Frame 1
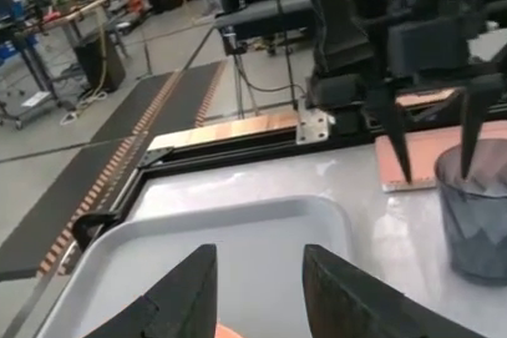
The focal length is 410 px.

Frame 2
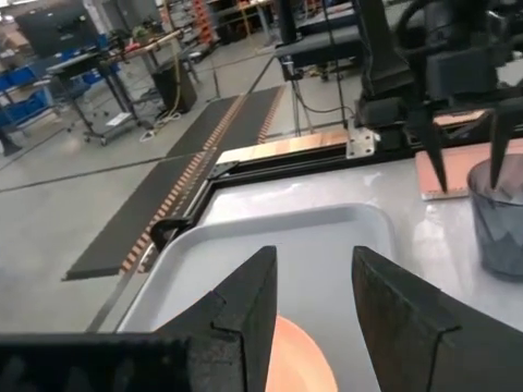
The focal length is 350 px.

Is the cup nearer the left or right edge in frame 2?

right

